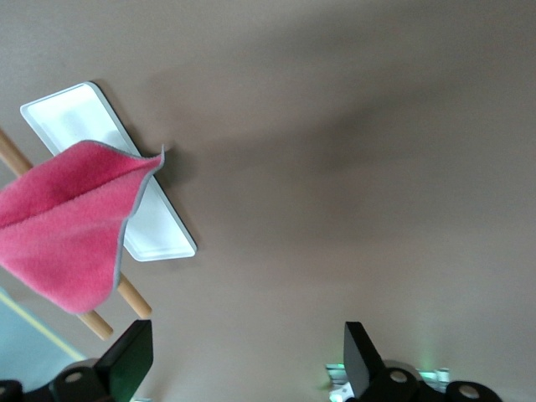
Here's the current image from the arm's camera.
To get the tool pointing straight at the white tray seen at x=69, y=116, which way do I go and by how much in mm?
left by 208, up by 141
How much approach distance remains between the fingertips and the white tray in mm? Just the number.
197
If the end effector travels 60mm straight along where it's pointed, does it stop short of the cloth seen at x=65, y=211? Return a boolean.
true
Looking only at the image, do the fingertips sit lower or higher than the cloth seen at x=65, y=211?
lower
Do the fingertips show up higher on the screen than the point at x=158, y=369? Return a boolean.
true
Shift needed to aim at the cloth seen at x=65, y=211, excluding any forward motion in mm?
left by 166, up by 46
